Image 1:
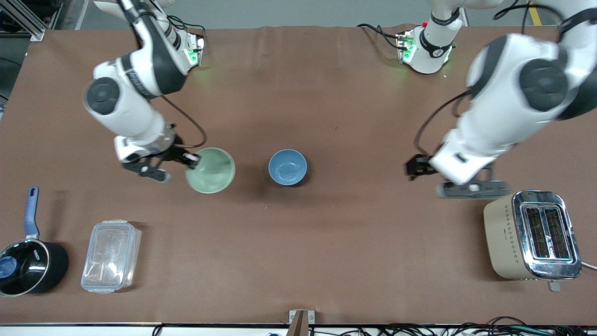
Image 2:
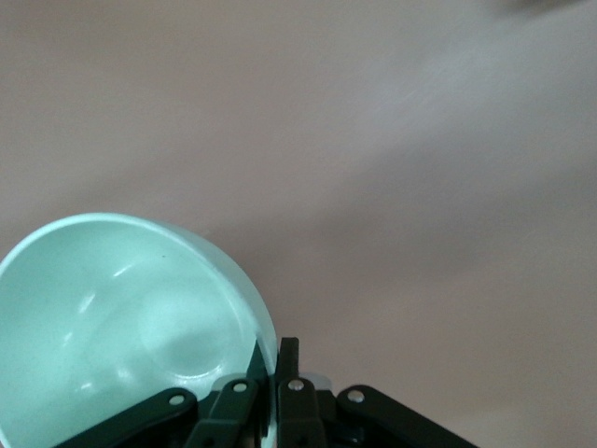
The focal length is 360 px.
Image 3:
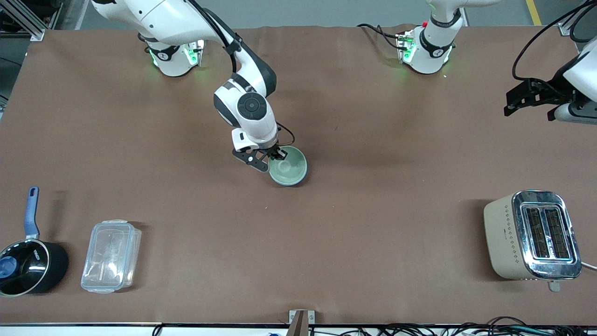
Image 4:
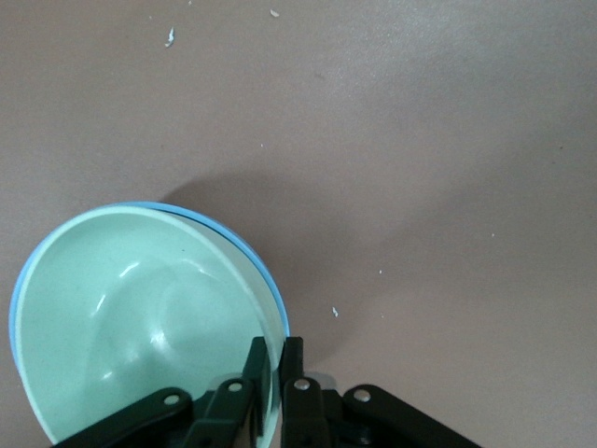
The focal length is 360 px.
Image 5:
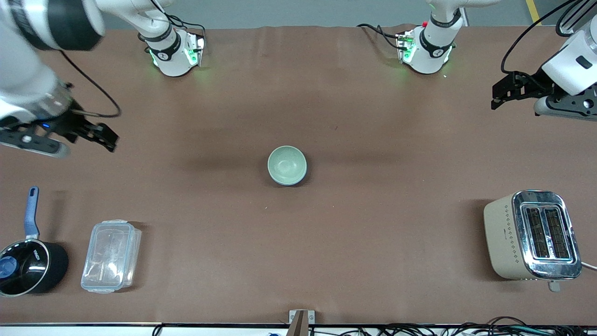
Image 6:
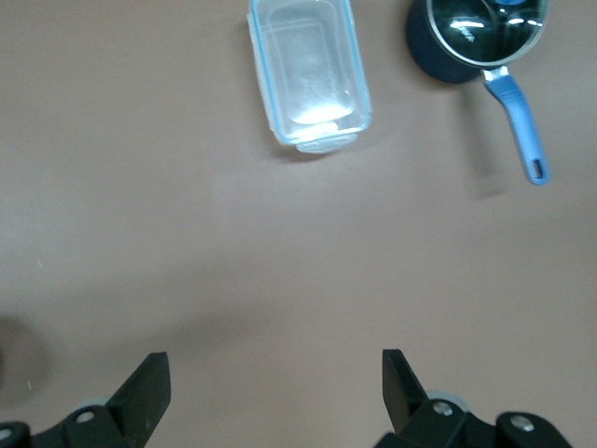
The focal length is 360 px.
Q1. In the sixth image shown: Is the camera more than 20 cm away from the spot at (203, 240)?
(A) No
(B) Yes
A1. B

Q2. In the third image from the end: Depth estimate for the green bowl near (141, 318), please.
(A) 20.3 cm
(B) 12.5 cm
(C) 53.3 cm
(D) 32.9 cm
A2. A

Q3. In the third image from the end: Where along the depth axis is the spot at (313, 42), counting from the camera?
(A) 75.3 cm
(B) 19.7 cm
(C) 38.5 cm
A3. B

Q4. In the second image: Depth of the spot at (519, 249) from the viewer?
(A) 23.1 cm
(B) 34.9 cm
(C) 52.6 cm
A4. B

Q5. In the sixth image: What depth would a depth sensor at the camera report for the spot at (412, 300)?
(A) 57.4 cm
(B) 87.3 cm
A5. A

